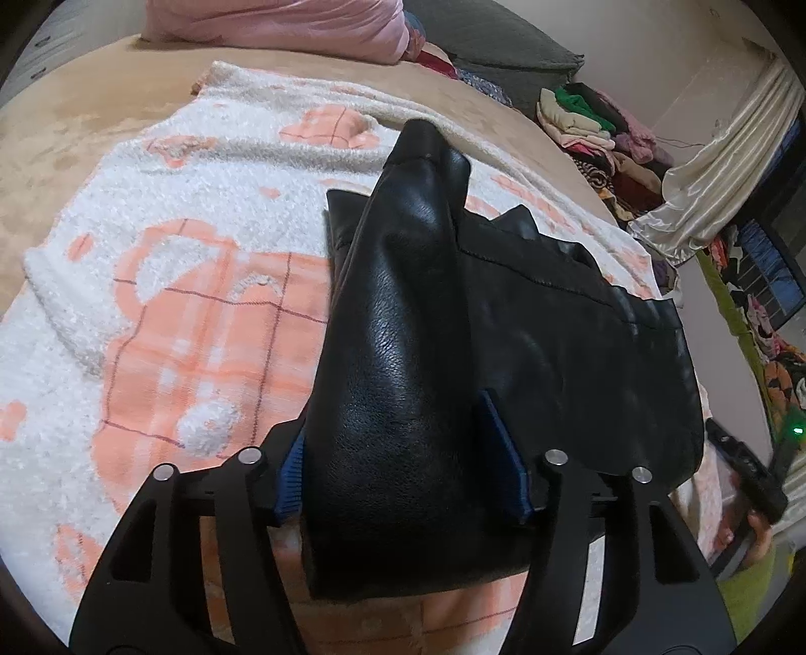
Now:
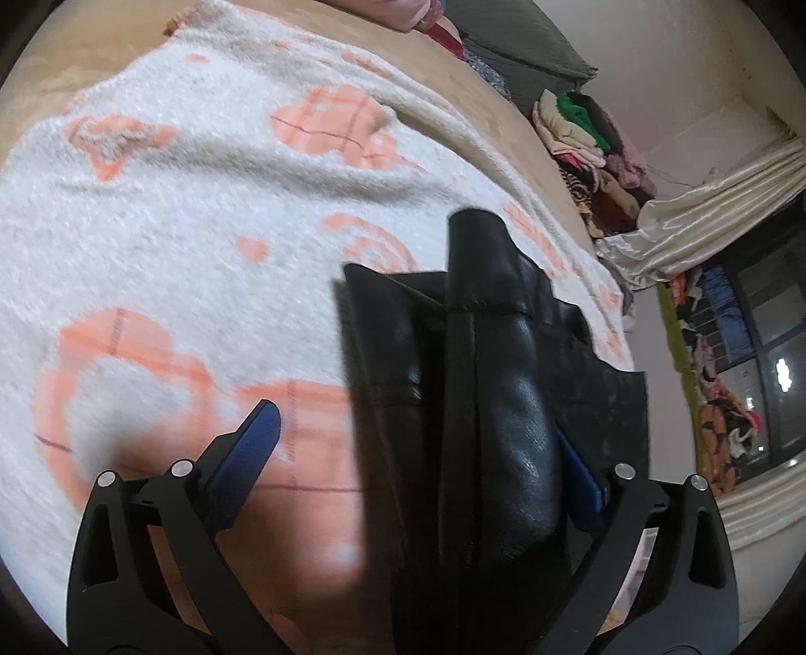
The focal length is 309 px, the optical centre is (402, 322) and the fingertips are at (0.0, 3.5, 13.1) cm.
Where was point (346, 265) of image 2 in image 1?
[328, 192]
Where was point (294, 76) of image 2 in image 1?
[291, 105]
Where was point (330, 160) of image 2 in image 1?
[320, 147]
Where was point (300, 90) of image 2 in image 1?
[298, 114]
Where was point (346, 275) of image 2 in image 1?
[329, 198]
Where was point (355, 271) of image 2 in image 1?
[333, 193]
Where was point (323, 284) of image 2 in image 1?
[316, 208]
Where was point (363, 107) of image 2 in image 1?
[343, 115]
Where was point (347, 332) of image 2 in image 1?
[329, 229]
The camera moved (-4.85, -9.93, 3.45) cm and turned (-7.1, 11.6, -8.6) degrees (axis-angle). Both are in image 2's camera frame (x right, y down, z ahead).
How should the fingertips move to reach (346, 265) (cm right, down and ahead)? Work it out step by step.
In image 1: (328, 192)
Lens distortion: too large to triangulate
Depth ≈ 14.4 cm
Right of the camera = (x − centre x) × depth / focal length = (346 − 402) × 14.4 / 309 = -2.6 cm
Down from the camera = (y − centre y) × depth / focal length = (265 − 322) × 14.4 / 309 = -2.7 cm
From the fingertips = (right, down, depth) − fingertips = (-2.6, -2.7, 14.4) − (0.0, 3.5, 13.1) = (-2.6, -6.2, 1.3) cm
Would closing now pinch that exact spot? no
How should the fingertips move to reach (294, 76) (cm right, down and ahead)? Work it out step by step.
In image 1: (291, 105)
Lens distortion: too large to triangulate
Depth ≈ 17.2 cm
Right of the camera ≈ -8.4 cm
Down from the camera ≈ -19.1 cm
From the fingertips = (right, down, depth) − fingertips = (-8.4, -19.1, 17.2) − (0.0, 3.5, 13.1) = (-8.4, -22.6, 4.1) cm
Would closing now pinch that exact spot? no
